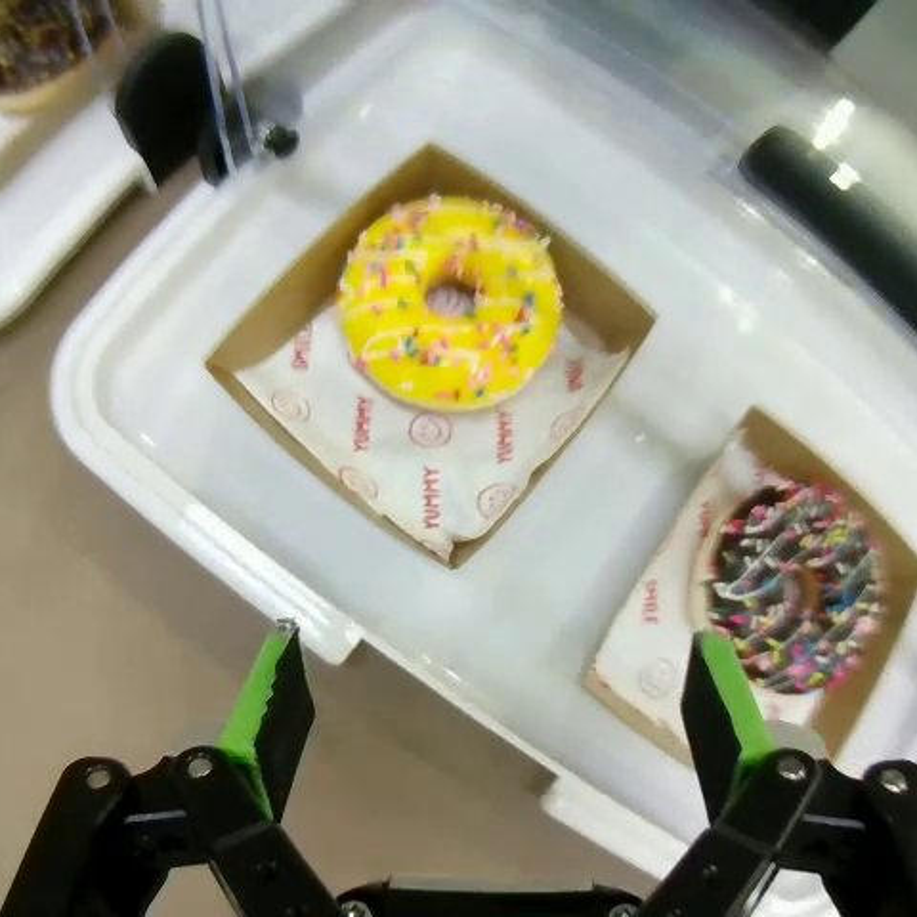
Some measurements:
Query: Judging by the image, how wide do you think the yellow donut at pixel (434,362) is (cm)? Round it. Use a full sentence.
Result: The true width of the yellow donut at pixel (434,362) is 9 centimetres.
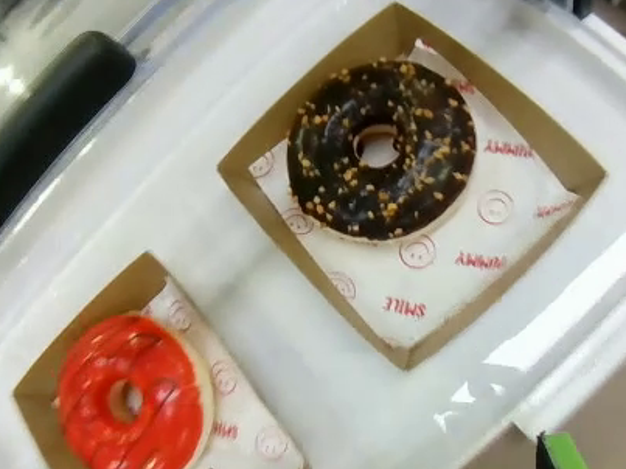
Query: Judging by the image, how wide do you think the chocolate donut at pixel (401,100) is (cm)? Round it. Use a full sentence.
Result: The true width of the chocolate donut at pixel (401,100) is 9 centimetres.
